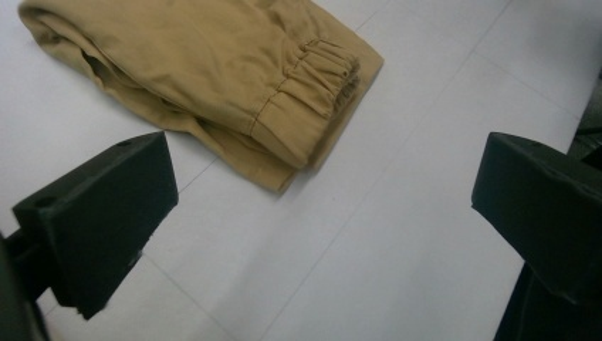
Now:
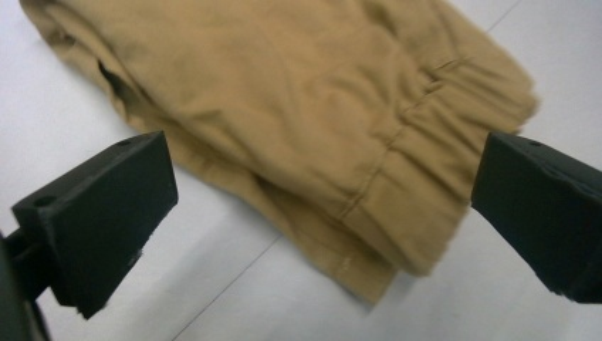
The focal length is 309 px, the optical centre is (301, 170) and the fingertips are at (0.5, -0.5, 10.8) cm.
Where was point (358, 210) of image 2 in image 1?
[257, 123]
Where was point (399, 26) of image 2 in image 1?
[286, 23]
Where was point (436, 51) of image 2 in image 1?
[305, 35]
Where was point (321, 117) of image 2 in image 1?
[235, 76]
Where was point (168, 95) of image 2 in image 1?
[133, 67]
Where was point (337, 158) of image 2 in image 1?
[243, 94]
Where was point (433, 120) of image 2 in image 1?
[303, 73]
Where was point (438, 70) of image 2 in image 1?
[306, 46]
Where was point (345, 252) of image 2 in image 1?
[259, 164]
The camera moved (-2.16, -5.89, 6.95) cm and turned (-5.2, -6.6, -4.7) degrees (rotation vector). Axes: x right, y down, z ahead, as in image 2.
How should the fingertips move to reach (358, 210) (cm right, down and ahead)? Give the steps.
Match in image 1: (257, 123)
Lens distortion: small
Corrected for the turn = (257, 123) rotated by (5.2, 6.6, 4.7) degrees = (298, 92)
Disparity in y = 92 - 210 = -118 px
Pixels from centre = 92 - 170 = -78 px
Depth = (focal length * move down - pixels from centre * move ahead) / disparity = (309 * (-5.89) - (-78) * 6.95) / (-118) = (-1820.01 - (-542.1)) / (-118) = -1277.91 / (-118) = 10.8 cm
Right of the camera = (x - centre x) * depth / focal length = (358 - 301) * 10.8 / 309 = 2.0 cm
Down from the camera = (y - centre y) * depth / focal length = (210 - 170) * 10.8 / 309 = 1.4 cm
Offset = (right, down, depth) - fingertips = (2.0, 1.4, 10.8) - (0.5, -0.5, 10.8) = (1.5, 1.9, 0.0) cm
Would closing now pinch that exact spot? maybe
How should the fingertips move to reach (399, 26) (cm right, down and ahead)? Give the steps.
Match in image 1: (286, 23)
Lens distortion: small
Corrected for the turn = (286, 23) rotated by (5.2, 6.6, 4.7) degrees = (336, -13)
Disparity in x = 336 - 399 = -63 px
Pixels from centre = 336 - 301 = 35 px
Depth = (focal length * move right - pixels from centre * move ahead) / disparity = (309 * (-2.16) - 35 * 6.95) / (-63) = (-667.44 - 243.25) / (-63) = -910.69 / (-63) = 14.5 cm
Right of the camera = (x - centre x) * depth / focal length = (399 - 301) * 14.5 / 309 = 4.6 cm
Down from the camera = (y - centre y) * depth / focal length = (26 - 170) * 14.5 / 309 = -6.8 cm
Offset = (right, down, depth) - fingertips = (4.6, -6.8, 14.5) - (0.5, -0.5, 10.8) = (4.1, -6.3, 3.7) cm
Would closing now pinch that exact spot? no
